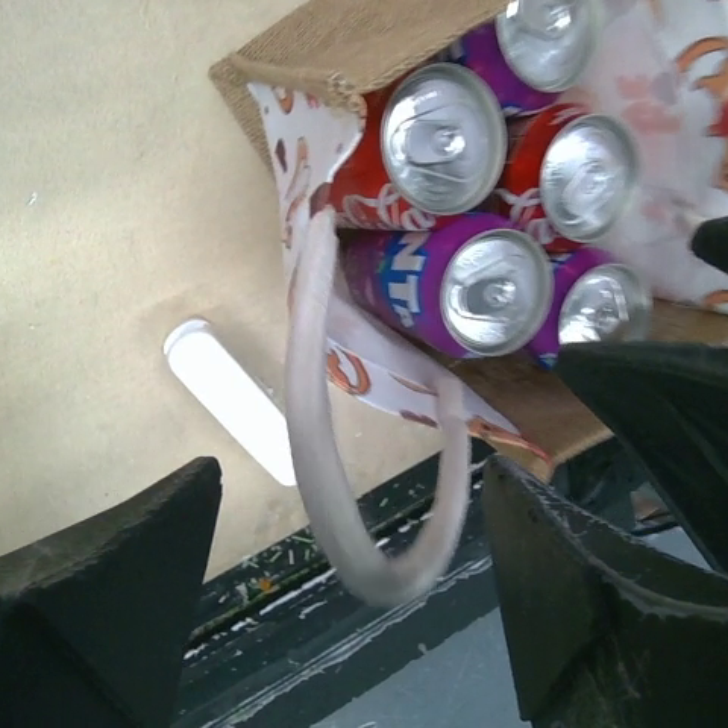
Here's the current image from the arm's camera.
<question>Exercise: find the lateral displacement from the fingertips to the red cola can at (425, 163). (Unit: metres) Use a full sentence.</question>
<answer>Measured sideways from the fingers, the position of the red cola can at (425, 163) is 0.024 m right.</answer>
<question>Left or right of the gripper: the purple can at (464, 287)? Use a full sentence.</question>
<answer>Measured against the claw, the purple can at (464, 287) lies right.</answer>
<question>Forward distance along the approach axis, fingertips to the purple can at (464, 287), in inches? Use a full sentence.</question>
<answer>The approach-axis offset between the TCP and the purple can at (464, 287) is 4.2 in.</answer>
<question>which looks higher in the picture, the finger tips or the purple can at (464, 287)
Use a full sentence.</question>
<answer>The purple can at (464, 287) is higher in the picture.</answer>
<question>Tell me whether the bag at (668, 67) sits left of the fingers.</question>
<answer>nope</answer>
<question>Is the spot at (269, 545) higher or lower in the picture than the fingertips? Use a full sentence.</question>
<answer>In the picture, the spot at (269, 545) appears lower than the fingertips.</answer>
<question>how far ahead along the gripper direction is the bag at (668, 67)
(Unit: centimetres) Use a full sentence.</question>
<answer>The remaining forward travel before the fingers are even with the bag at (668, 67) is 17.5 cm.</answer>
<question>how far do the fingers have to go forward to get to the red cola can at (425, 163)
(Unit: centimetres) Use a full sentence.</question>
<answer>Measured along the approach axis, the fingertips are short of the red cola can at (425, 163) by 12.0 cm.</answer>
